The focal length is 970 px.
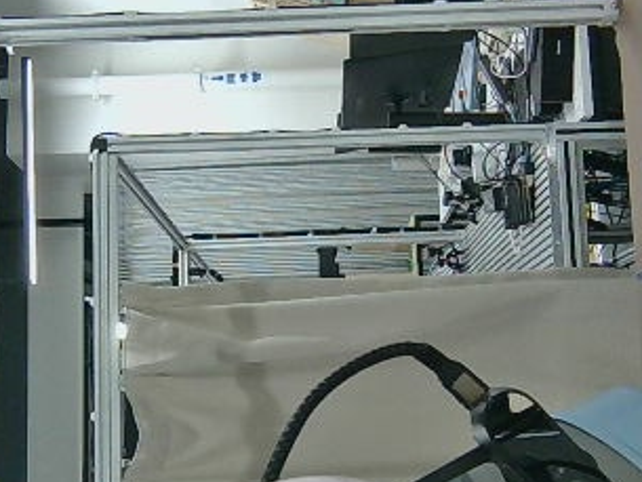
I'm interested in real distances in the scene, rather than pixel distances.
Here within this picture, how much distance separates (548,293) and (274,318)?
53.4 cm

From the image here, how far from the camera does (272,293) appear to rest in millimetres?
1941

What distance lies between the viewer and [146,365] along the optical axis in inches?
74.72

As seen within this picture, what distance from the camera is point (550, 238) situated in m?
2.005

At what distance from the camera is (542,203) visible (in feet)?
6.786

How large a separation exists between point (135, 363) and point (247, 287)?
0.267m

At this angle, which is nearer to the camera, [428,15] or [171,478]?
[428,15]

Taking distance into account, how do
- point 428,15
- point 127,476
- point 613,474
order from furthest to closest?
point 127,476 > point 428,15 > point 613,474

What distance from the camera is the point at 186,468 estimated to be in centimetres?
188.9

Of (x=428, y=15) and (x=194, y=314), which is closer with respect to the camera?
(x=428, y=15)

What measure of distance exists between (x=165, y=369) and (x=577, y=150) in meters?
0.941

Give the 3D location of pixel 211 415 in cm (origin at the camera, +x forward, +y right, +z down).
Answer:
(190.5, -21.7, 34.6)

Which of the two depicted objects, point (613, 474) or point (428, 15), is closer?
point (613, 474)

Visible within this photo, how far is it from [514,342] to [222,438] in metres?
0.604

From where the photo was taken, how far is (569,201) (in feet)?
6.447

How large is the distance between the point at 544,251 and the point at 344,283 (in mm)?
443

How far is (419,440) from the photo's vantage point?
6.129 ft

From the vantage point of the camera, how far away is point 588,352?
6.170 feet

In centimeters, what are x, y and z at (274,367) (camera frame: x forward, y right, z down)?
(189.0, -9.1, 24.7)

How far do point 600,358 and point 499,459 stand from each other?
1.572m

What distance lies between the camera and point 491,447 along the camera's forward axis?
38.8 cm

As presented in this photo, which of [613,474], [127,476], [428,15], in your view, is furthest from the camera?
[127,476]

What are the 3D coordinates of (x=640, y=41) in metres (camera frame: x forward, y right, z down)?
(1.325, 0.427, -0.266)
